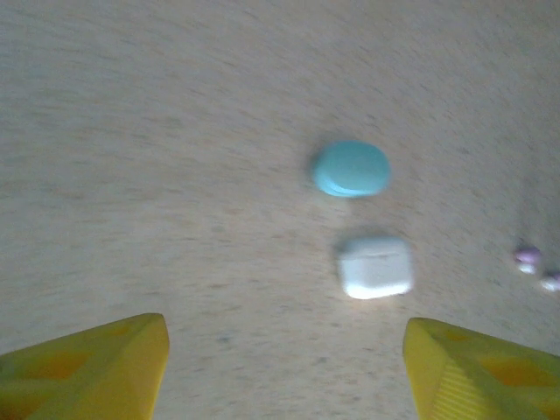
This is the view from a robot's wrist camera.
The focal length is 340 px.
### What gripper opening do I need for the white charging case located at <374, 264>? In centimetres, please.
Just about 5.8 cm.

